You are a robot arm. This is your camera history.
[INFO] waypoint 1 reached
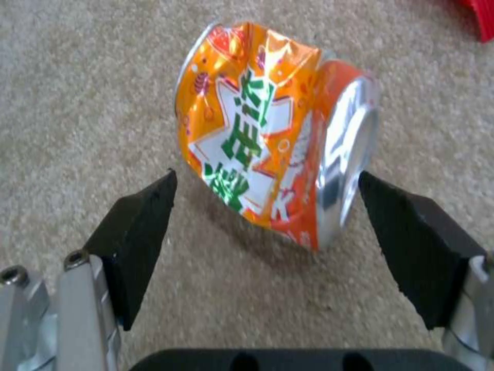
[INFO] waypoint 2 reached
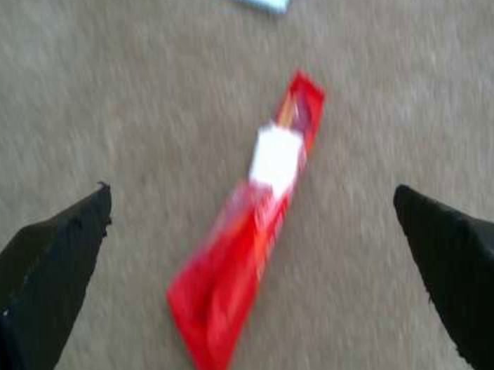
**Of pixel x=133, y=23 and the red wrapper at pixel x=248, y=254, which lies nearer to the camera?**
The red wrapper at pixel x=248, y=254 is nearer the lens.

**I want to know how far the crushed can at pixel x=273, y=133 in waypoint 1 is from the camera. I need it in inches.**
Roughly 5.1 inches.

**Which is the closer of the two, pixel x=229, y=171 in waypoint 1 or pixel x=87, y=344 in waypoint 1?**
Pixel x=87, y=344 in waypoint 1 is nearer.

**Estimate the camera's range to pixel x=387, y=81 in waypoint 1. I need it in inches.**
It's roughly 6.6 inches from the lens.

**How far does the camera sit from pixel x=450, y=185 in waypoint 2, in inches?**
It's roughly 12.4 inches from the lens.

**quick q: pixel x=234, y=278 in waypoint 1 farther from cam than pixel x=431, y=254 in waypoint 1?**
yes

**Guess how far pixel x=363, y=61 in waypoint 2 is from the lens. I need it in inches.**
Its depth is about 14.2 inches.

